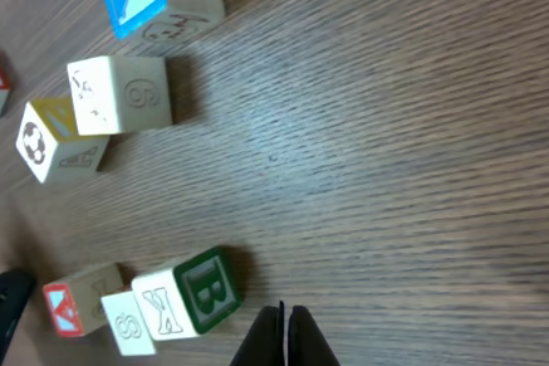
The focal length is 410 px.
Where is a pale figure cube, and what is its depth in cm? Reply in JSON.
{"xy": [119, 86], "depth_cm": 15.9}
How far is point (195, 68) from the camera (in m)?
0.17
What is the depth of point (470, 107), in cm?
11.7
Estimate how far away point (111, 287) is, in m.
0.23
